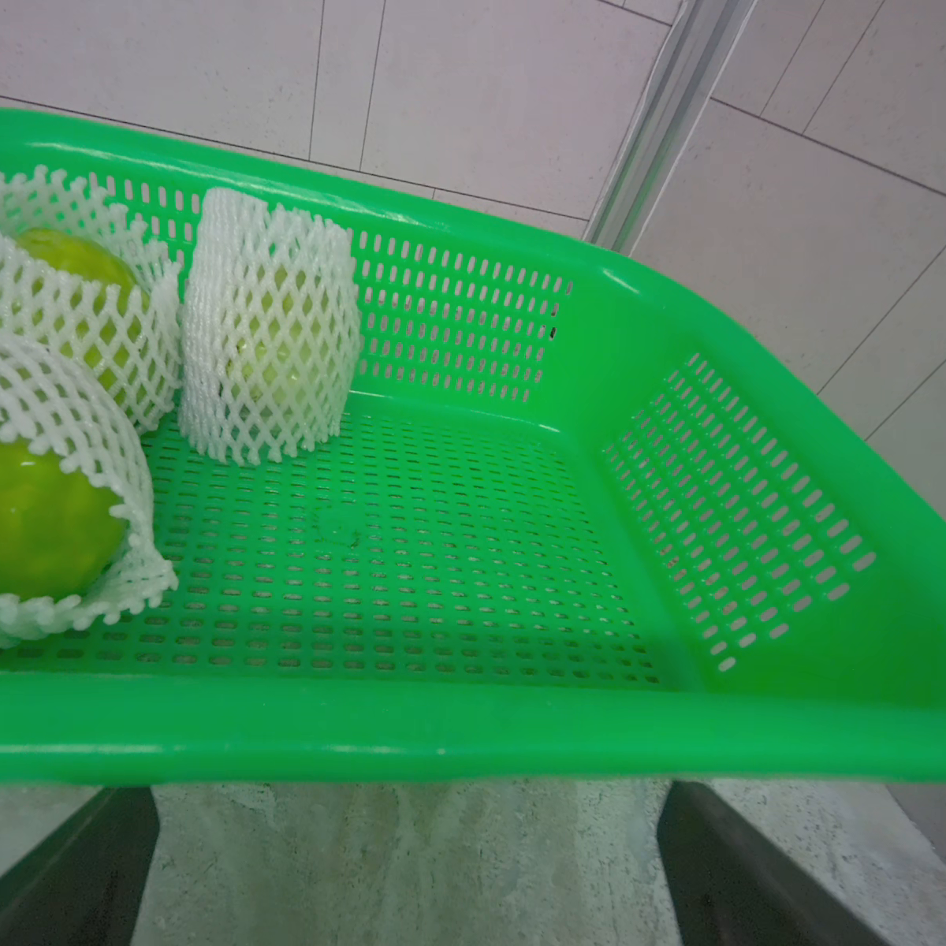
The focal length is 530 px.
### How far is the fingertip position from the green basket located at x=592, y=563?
18.3 cm

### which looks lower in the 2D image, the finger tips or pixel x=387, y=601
the finger tips

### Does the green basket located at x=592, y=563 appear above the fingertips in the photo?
yes

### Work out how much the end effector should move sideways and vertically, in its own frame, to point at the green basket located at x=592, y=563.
8.8 cm right / 5.0 cm down

